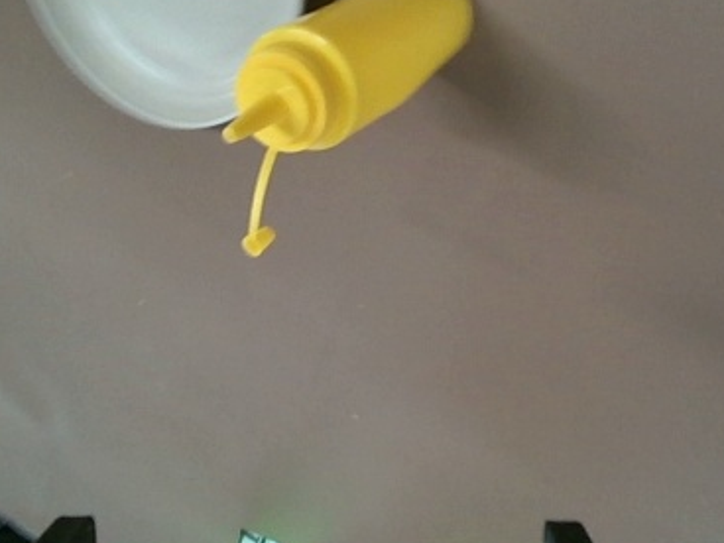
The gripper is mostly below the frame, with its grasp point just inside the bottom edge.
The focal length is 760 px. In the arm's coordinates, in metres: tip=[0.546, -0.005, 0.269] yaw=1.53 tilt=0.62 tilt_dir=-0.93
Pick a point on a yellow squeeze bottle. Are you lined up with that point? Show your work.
Yellow squeeze bottle: at (335, 69)
Going straight down, the gripper lands at: (613, 151)
Error right in the picture ≈ -0.069 m
Error up in the picture ≈ 0.065 m
Picture right, in the arm's axes = (cos(yaw), sin(yaw)) = (cos(1.53), sin(1.53)) = (0.041, 0.999)
Picture up, in the arm's axes = (-sin(yaw), cos(yaw)) = (-0.999, 0.041)
Move = error right × picture right + error up × picture up = -0.069 × (0.041, 0.999) + 0.065 × (-0.999, 0.041) = (-0.068, -0.066) m
Target = tip + move = (0.546, -0.005) + (-0.068, -0.066) = (0.478, -0.071) m
Distance to move = √((-0.068)² + (-0.066)²) = 0.095 m
Lined up (within 0.02 m)? 0.095 ≥ 0.02, so no
